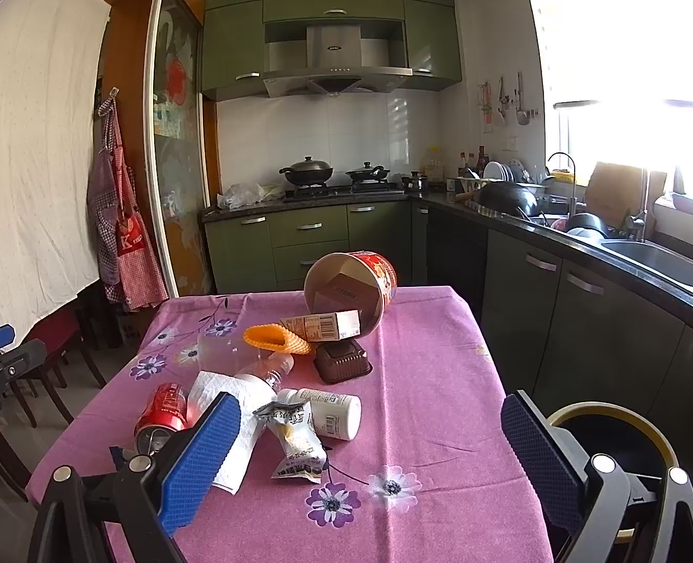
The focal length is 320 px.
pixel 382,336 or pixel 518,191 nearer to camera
pixel 382,336
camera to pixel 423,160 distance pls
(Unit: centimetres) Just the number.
235.6
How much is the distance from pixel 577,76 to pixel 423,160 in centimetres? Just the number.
143.6
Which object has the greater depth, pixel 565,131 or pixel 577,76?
pixel 565,131
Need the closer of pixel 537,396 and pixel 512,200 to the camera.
pixel 537,396
